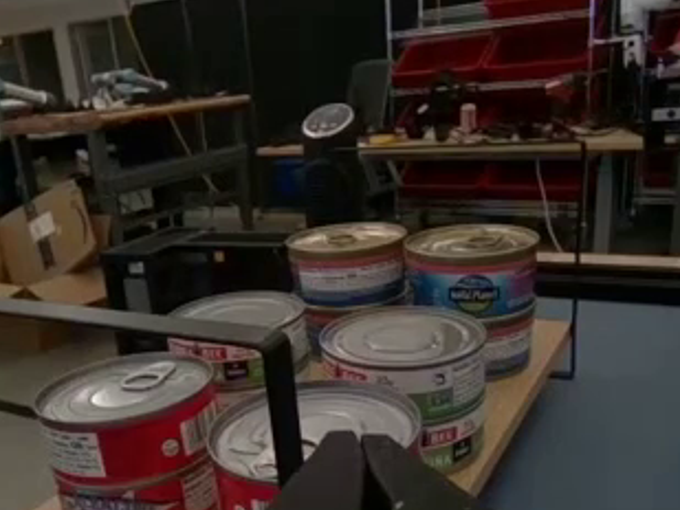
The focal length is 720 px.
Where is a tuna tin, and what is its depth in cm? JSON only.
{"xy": [399, 348], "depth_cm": 35.6}
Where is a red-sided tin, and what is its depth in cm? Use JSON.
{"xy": [126, 414], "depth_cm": 31.0}
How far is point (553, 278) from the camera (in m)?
0.758
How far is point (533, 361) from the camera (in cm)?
48.2
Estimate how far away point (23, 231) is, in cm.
350.4
